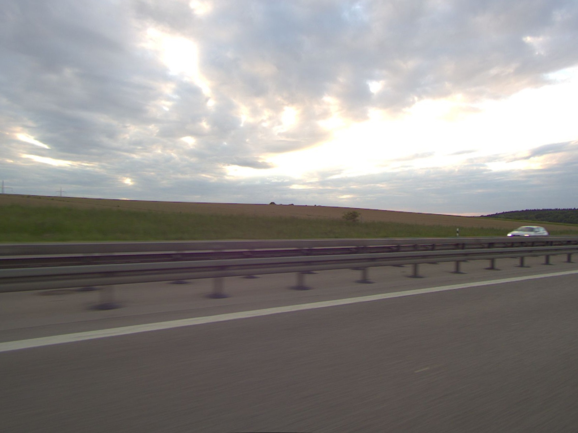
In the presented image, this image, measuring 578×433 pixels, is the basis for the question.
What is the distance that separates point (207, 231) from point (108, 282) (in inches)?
852

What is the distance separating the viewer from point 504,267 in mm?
12895

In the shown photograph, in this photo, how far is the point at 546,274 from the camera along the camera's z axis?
35.8 ft

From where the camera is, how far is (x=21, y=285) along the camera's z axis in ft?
15.9

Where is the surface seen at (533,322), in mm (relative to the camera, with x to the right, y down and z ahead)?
(3672, 1529, 5514)

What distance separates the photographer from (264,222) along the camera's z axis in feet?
113

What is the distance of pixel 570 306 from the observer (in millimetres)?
6662

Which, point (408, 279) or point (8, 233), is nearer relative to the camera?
point (408, 279)

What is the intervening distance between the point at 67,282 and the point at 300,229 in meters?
26.9

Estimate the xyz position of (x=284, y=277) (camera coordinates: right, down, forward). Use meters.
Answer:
(-0.15, 1.62, 9.81)

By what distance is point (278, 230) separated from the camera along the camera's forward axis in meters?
30.2

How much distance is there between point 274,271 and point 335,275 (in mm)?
3470

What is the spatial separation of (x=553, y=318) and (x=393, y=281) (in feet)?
12.0

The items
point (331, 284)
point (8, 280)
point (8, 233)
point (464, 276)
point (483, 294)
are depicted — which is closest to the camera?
point (8, 280)

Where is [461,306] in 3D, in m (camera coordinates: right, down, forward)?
(3.03, 1.51, 6.37)

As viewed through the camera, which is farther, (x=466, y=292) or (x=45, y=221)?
(x=45, y=221)

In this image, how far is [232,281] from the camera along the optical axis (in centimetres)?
893

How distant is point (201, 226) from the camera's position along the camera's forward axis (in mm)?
27881

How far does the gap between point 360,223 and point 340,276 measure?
3153cm

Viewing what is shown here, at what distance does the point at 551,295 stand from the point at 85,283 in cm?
893

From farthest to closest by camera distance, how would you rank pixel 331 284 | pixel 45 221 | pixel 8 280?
pixel 45 221 > pixel 331 284 > pixel 8 280

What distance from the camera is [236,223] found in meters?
31.4

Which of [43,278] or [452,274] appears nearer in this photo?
[43,278]
